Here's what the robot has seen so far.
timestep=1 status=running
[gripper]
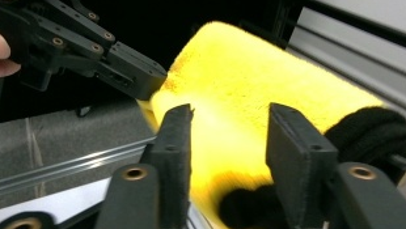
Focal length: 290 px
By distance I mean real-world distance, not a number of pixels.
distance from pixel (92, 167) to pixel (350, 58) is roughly 1.3 meters
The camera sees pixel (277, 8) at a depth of 1.3 meters.
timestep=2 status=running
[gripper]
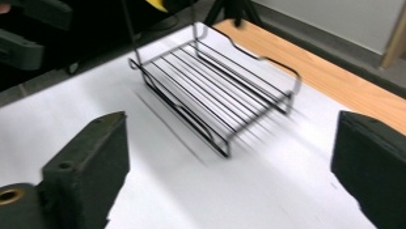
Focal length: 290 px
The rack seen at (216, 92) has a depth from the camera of 0.4 meters.
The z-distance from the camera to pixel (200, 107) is 0.4 meters.
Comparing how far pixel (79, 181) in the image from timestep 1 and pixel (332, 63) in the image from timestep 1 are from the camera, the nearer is pixel (79, 181) in the image from timestep 1.
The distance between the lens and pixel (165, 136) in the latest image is 0.4 meters.
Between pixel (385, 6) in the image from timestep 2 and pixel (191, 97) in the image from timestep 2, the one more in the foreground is pixel (191, 97) in the image from timestep 2.
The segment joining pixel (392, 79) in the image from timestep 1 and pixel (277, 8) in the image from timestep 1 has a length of 0.6 meters.
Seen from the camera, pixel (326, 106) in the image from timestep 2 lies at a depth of 0.4 meters.
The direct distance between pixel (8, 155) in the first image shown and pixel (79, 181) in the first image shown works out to 0.3 meters.
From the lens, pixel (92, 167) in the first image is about 1.3 meters away.
